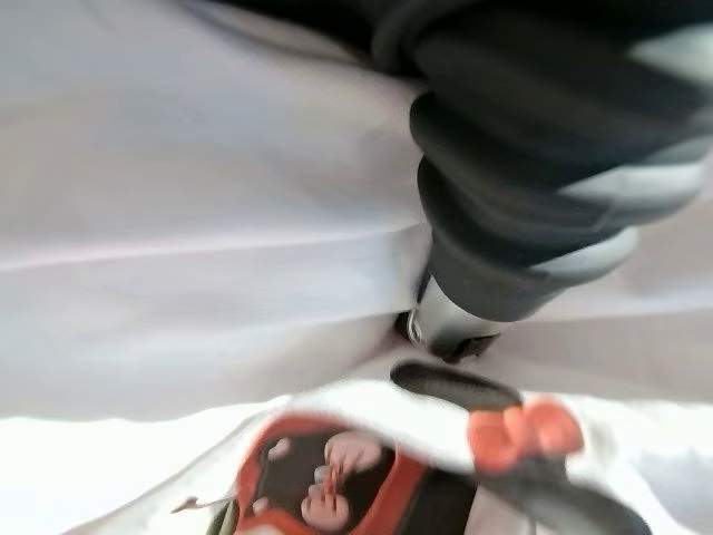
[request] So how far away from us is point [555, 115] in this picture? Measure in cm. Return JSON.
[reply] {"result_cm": 5.5}
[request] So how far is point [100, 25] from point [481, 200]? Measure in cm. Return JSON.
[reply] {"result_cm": 8.1}
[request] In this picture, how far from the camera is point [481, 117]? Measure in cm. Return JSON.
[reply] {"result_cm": 6.2}
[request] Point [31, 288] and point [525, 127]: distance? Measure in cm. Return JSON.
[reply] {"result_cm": 13.5}
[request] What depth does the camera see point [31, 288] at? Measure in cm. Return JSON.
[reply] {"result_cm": 10.3}
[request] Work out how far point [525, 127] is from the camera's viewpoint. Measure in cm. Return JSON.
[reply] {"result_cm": 5.9}
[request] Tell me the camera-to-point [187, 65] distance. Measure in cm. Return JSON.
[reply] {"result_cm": 7.5}
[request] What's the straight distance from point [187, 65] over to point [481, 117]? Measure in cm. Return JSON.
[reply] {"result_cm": 6.3}
